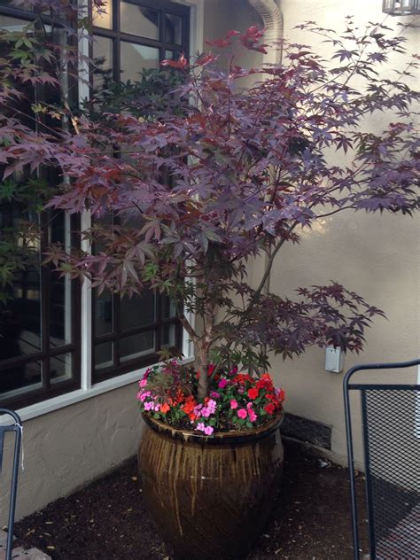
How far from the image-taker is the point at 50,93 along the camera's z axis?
3031 mm

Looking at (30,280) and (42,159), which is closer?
(42,159)

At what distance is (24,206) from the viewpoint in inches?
117

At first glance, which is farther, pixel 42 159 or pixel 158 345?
pixel 158 345

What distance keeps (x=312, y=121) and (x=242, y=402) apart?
137 cm

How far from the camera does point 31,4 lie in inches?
107

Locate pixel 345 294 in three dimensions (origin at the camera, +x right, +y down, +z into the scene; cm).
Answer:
(85, 9, 372)

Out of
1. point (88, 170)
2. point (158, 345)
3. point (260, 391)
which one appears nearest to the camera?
point (88, 170)

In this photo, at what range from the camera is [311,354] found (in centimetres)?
390

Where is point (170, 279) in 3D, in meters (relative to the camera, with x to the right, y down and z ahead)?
(-0.18, 0.00, 2.63)

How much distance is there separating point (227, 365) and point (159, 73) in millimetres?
1681

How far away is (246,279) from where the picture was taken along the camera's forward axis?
4145 millimetres

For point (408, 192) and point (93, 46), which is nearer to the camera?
point (408, 192)

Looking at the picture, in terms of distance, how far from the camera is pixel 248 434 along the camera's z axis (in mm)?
2674

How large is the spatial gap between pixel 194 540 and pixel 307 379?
1513 millimetres

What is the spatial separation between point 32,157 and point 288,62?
2.16m

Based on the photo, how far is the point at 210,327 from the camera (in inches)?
113

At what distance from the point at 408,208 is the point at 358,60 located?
876mm

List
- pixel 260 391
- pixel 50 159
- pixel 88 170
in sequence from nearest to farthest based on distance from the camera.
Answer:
pixel 88 170, pixel 50 159, pixel 260 391

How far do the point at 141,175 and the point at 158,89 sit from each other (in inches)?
39.6

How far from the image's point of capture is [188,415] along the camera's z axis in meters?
2.77

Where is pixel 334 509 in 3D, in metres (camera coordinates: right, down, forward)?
(0.69, 1.27, 3.27)

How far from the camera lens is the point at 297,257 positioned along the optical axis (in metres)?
3.90
